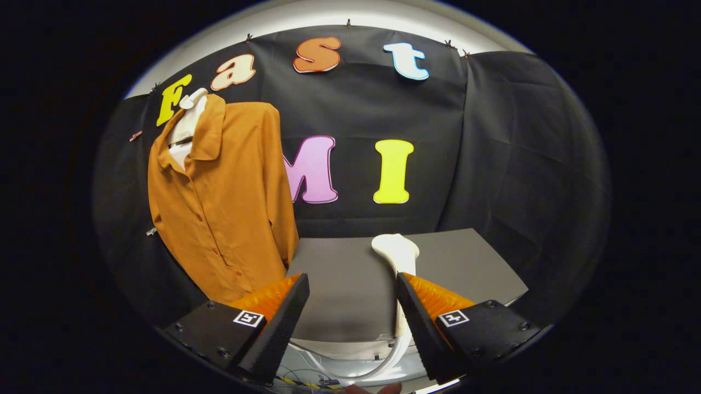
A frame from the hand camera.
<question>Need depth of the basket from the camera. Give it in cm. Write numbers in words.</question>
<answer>No basket in view.</answer>
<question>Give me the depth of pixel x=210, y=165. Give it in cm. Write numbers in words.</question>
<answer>Twenty-four centimetres.</answer>
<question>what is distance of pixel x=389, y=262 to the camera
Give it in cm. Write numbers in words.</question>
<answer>Thirty-six centimetres.</answer>
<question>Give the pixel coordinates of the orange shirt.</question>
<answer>x=219, y=202</answer>
